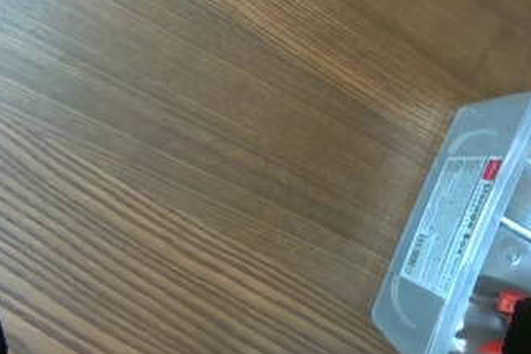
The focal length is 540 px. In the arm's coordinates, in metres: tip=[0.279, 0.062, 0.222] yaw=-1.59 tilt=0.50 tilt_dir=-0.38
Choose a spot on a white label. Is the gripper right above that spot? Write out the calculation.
White label: at (464, 185)
Going straight down, the gripper lands at: (183, 193)
Gap right in the image ≈ 0.154 m
Gap up in the image ≈ 0.008 m
Image right, in the arm's axes = (cos(yaw), sin(yaw)) = (cos(-1.59), sin(-1.59)) = (-0.019, -1.000)
Image up, in the arm's axes = (-sin(yaw), cos(yaw)) = (1.000, -0.019)
Move = gap right × image right + gap up × image up = 0.154 × (-0.019, -1.000) + 0.008 × (1.000, -0.019) = (0.005, -0.154) m
Goal = tip + move = (0.279, 0.062) + (0.005, -0.154) = (0.284, -0.092) m
Length of the move = √(0.005² + (-0.154)²) = 0.154 m
Lined up (within 0.02 m)? 0.154 ≥ 0.02, so no
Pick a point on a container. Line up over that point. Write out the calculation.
Container: at (464, 257)
Going straight down, the gripper lands at: (183, 193)
Gap right in the image ≈ 0.134 m
Gap up in the image ≈ -0.024 m
Image right, in the arm's axes = (cos(yaw), sin(yaw)) = (cos(-1.59), sin(-1.59)) = (-0.019, -1.000)
Image up, in the arm's axes = (-sin(yaw), cos(yaw)) = (1.000, -0.019)
Move = gap right × image right + gap up × image up = 0.134 × (-0.019, -1.000) + (-0.024) × (1.000, -0.019) = (-0.027, -0.134) m
Goal = tip + move = (0.279, 0.062) + (-0.027, -0.134) = (0.252, -0.072) m
Length of the move = √((-0.027)² + (-0.134)²) = 0.137 m
Already lined up (within 0.02 m)? 0.137 ≥ 0.02, so no
